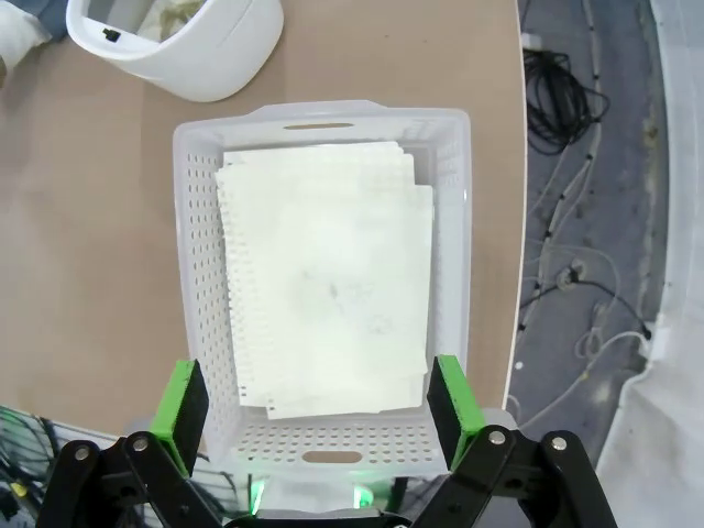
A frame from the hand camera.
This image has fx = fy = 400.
**Question:** I'm wondering how far the basket @ <202, 219> is from pixel <88, 57>. (Unit: centimeters)
**Answer:** About 25.0 centimetres

**Question:** Estimate the real-world distance between pixel <677, 180> and pixel <538, 161>. (Unit: centimeters)
**Answer:** About 57.3 centimetres

**Question:** Tell me by how much pixel <677, 180> is farther from the camera than pixel <340, 41>. (Unit: centimeters)
**Answer:** About 76.1 centimetres

